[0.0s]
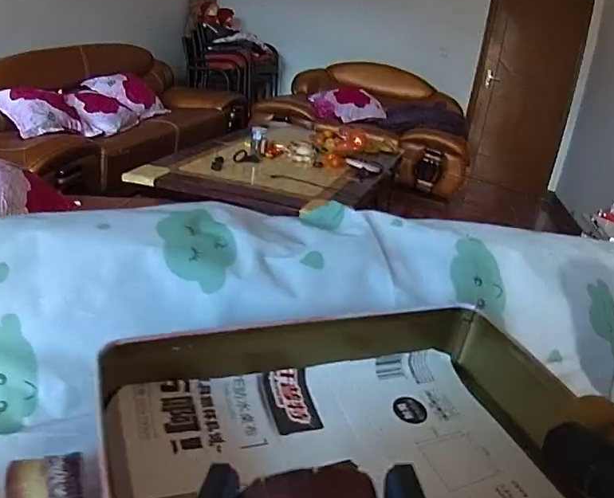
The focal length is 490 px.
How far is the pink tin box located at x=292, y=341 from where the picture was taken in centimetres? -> 22.8
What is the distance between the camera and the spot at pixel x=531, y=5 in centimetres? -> 357.8
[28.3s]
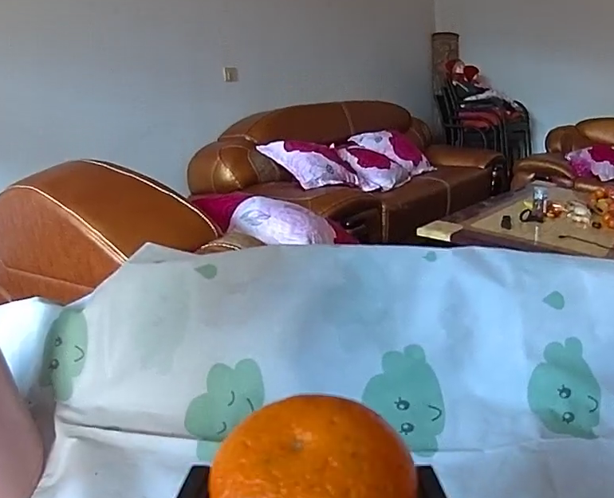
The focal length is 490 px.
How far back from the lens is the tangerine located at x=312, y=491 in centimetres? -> 8.5
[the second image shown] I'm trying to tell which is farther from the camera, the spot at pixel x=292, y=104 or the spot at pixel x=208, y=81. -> spot at pixel x=292, y=104
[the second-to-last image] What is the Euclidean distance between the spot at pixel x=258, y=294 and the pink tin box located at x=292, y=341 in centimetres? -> 3.6
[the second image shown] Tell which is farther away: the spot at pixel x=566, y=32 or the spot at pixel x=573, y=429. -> spot at pixel x=566, y=32
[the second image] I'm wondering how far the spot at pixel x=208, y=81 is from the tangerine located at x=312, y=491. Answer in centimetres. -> 280.0
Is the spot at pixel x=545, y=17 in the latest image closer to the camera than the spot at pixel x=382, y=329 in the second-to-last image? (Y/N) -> N
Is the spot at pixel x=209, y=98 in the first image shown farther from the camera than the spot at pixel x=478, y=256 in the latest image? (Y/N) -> Y
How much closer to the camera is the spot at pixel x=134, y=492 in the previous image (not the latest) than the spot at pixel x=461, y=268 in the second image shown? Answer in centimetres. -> 11.3
